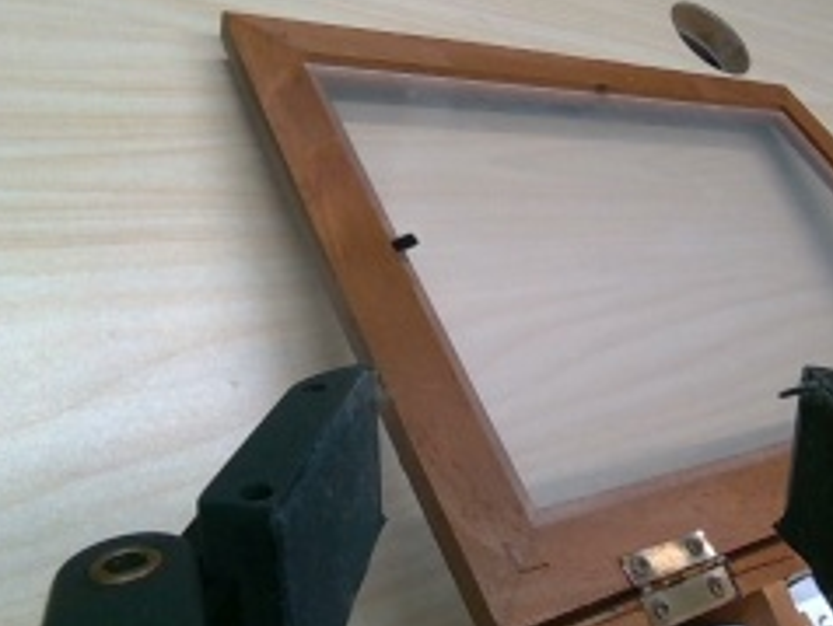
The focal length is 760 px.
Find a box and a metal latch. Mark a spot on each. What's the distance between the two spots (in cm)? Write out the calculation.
Box: pixel (610, 239), depth ≈ 27.4 cm
Metal latch: pixel (677, 571), depth ≈ 15.6 cm
Difference in the image plane ≈ 9.1 cm
Depth difference = 27.4 − 15.6 = 11.8 cm
Total distance = √(difference in the image plane² + depth difference²) = √(9.1² + 11.8²) = 14.9 cm
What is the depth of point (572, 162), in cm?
28.4
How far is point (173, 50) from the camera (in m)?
0.221
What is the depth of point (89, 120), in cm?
19.8
